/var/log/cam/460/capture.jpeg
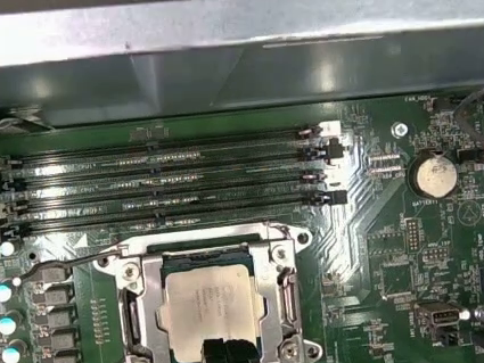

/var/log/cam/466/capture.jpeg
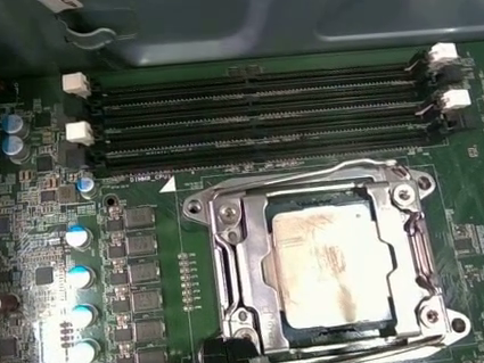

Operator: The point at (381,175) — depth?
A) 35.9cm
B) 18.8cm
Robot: B) 18.8cm
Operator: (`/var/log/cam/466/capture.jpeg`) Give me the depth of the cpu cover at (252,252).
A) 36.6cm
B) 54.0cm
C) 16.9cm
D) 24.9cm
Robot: C) 16.9cm
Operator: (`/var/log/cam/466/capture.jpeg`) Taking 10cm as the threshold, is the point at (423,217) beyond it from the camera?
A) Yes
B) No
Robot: A) Yes
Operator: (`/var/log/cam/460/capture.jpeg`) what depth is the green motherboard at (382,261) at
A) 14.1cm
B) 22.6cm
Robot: B) 22.6cm
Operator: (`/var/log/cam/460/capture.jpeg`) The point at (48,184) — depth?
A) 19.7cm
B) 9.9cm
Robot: A) 19.7cm
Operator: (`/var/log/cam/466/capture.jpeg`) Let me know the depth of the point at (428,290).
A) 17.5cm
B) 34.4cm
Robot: A) 17.5cm
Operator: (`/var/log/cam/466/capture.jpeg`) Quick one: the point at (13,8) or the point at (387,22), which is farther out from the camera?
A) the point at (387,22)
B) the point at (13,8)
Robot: A) the point at (387,22)
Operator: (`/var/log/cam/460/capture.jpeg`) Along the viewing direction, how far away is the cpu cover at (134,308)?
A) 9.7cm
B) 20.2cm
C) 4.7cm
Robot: B) 20.2cm
